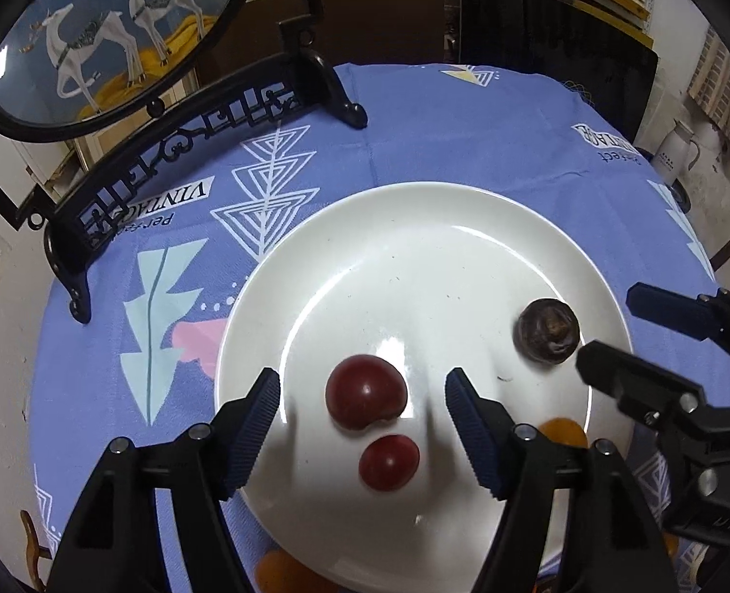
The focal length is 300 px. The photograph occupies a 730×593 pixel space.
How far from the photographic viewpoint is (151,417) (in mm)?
166

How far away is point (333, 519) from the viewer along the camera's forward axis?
12.7 cm

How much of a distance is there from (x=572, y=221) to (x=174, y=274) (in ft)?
1.169

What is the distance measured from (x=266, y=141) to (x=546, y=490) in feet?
1.218

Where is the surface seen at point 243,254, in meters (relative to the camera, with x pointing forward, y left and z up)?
(0.222, 0.097, 0.034)

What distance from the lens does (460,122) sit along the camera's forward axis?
0.287 meters

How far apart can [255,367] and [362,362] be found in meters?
0.066

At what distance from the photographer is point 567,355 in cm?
14.6

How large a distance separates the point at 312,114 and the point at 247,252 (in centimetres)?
21.7

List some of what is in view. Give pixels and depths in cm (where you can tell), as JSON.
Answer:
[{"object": "white plate", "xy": [463, 213], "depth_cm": 19.6}, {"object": "dark brown round fruit", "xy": [547, 330], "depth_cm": 15.0}, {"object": "white jug", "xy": [677, 148]}]

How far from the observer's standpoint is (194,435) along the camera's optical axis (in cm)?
6.9

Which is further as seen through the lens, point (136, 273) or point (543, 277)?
point (136, 273)

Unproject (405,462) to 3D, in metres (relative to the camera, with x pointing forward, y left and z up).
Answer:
(0.125, -0.020, -0.079)

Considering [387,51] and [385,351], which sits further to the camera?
[387,51]

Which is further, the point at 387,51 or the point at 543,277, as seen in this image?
the point at 387,51

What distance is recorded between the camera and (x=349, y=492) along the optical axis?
13.7 centimetres

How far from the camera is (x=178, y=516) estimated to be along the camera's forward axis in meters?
0.041

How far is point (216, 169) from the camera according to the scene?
282 millimetres
